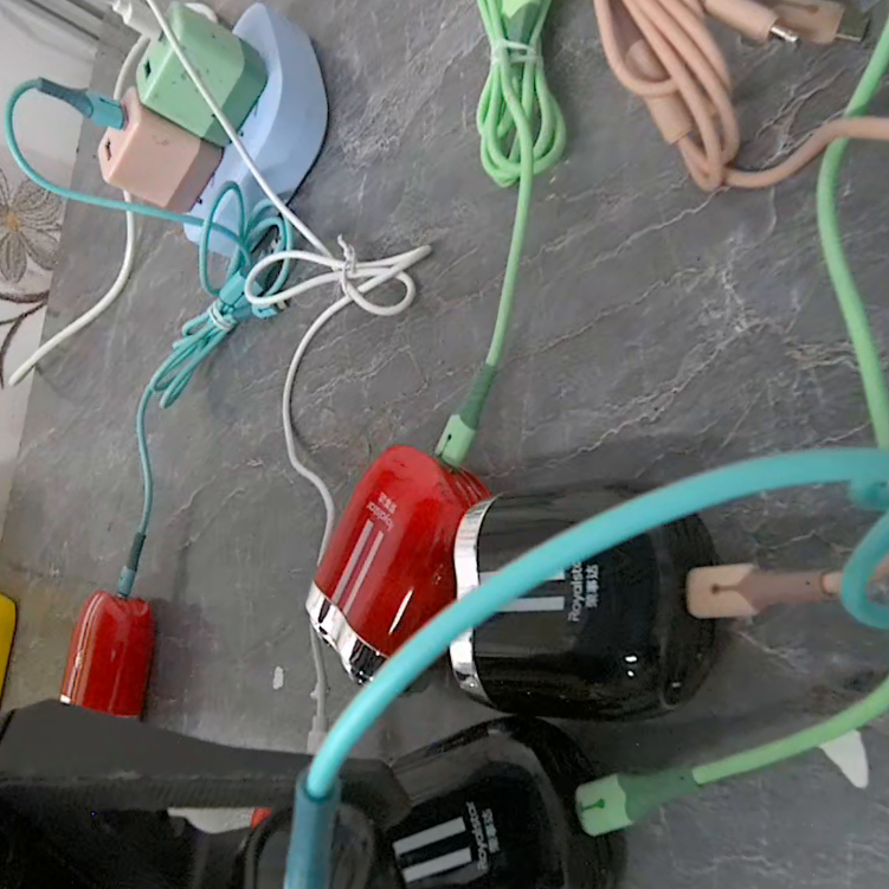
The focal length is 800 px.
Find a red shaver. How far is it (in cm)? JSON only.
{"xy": [385, 565], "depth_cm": 23.8}
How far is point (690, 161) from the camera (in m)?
0.216
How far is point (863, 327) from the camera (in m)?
0.180
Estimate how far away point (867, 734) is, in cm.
16.7
